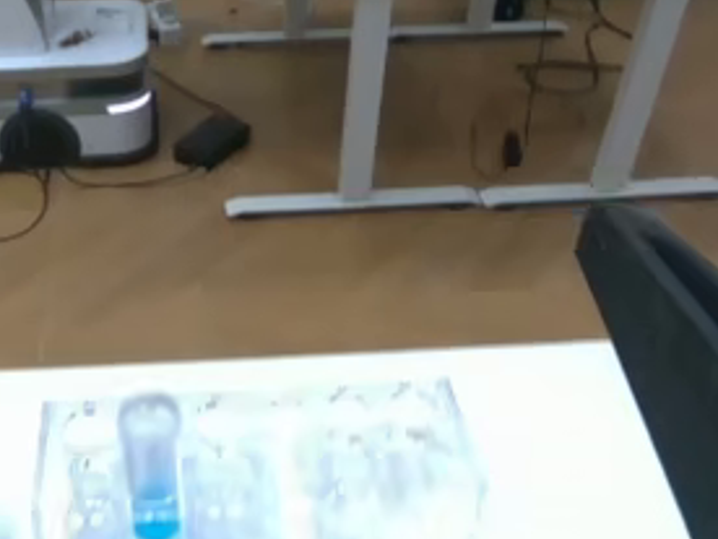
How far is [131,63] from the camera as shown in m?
1.94

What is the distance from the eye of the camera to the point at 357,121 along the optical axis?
1851 mm

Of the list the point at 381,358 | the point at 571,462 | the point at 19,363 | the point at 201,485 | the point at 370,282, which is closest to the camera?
the point at 201,485

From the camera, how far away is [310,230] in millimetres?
1923

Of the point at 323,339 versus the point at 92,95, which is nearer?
the point at 323,339

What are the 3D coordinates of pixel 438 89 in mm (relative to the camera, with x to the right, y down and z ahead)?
(216, -519, 2514)

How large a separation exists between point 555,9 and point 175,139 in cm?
152.9

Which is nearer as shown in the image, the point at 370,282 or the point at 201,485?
the point at 201,485

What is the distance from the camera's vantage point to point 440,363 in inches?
24.30

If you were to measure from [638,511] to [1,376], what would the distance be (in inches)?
16.38

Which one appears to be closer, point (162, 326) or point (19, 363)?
point (19, 363)

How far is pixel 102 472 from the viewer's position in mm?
474

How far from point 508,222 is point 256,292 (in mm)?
630

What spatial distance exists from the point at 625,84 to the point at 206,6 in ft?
5.27

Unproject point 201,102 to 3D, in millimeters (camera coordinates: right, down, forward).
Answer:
(-450, -477, 2363)

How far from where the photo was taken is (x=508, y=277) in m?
1.86

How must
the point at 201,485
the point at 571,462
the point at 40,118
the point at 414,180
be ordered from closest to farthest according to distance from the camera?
the point at 201,485, the point at 571,462, the point at 40,118, the point at 414,180

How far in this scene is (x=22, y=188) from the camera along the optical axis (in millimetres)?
1958

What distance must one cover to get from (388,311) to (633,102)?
0.72 metres

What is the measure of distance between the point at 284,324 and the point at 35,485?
125.2 cm

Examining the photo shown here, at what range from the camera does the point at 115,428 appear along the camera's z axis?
0.45 metres

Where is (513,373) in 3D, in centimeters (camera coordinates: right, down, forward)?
(10.3, 7.2, 61.6)

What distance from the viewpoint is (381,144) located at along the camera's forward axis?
7.415ft
